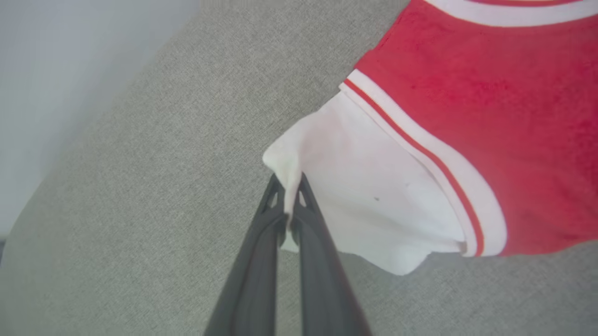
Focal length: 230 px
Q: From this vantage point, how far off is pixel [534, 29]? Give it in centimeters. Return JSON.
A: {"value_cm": 14.1}
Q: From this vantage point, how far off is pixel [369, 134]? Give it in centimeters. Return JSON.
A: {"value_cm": 15.5}
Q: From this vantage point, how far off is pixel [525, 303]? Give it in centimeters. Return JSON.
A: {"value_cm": 13.5}
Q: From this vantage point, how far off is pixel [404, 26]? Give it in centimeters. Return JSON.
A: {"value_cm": 16.5}
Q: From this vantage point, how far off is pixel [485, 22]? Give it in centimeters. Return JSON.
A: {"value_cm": 15.1}
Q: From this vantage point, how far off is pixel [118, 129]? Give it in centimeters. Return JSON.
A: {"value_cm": 21.0}
